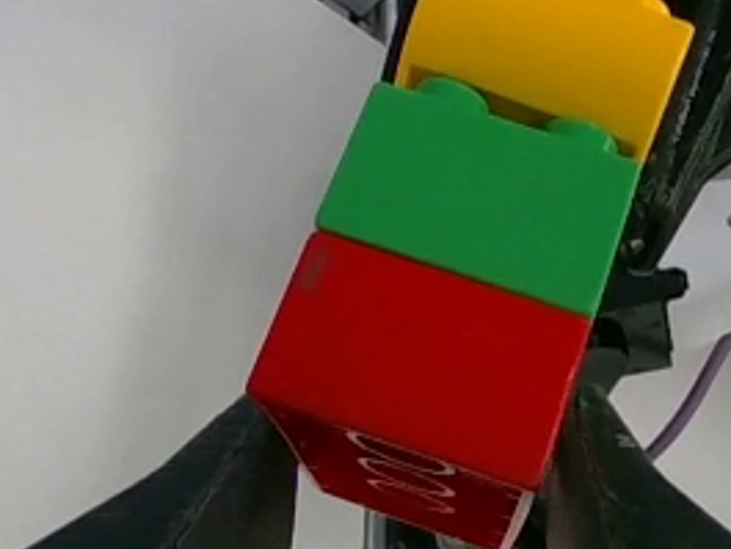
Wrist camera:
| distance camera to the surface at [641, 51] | 119 mm |
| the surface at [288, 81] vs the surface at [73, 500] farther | the surface at [288, 81] |
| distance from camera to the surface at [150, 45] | 544 mm |
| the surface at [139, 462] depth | 425 mm |
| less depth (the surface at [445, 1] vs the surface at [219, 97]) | the surface at [445, 1] |
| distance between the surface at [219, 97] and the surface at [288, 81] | 57 mm |
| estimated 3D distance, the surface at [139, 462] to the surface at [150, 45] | 221 mm |
